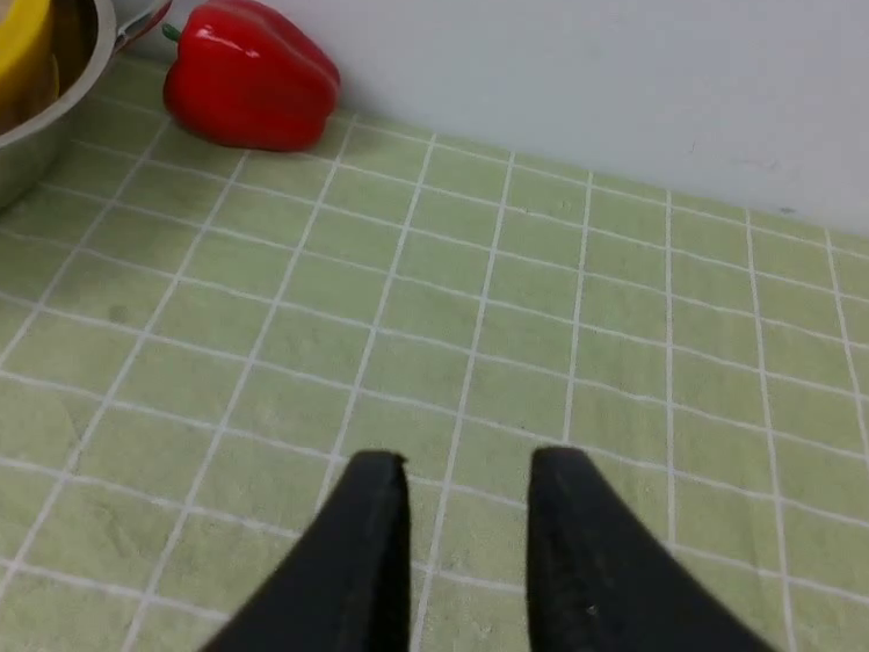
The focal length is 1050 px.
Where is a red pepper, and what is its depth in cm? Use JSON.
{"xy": [252, 85], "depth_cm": 55.1}
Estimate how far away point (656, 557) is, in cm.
9.1
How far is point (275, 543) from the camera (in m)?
0.40
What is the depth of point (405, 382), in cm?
47.7
